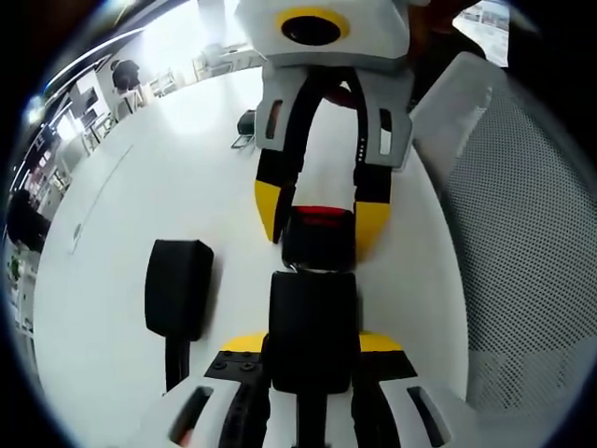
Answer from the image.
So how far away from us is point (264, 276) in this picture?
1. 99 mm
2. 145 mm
2.
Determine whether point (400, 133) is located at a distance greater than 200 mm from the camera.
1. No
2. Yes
1.
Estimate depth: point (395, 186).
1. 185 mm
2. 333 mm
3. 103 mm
1.
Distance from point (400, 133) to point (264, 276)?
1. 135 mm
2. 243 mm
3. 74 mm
1.
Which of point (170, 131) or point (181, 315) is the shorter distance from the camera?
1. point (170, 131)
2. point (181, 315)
2.
